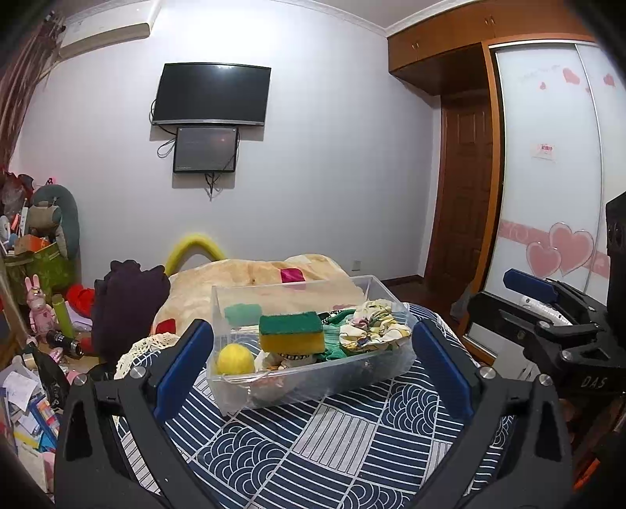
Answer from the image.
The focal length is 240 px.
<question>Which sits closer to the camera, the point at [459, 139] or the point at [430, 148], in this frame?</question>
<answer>point at [459, 139]</answer>
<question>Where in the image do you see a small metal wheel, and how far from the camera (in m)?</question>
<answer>no small metal wheel visible</answer>
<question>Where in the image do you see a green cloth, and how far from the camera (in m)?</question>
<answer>[333, 345], 0.26 meters</answer>
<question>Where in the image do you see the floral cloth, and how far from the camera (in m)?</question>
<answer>[374, 327], 0.26 meters</answer>
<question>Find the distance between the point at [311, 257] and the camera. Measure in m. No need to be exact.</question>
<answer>1.02</answer>
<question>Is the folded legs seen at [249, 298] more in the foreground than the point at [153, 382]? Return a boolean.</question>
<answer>not visible</answer>
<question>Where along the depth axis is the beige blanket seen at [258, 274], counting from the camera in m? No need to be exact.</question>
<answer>0.82</answer>
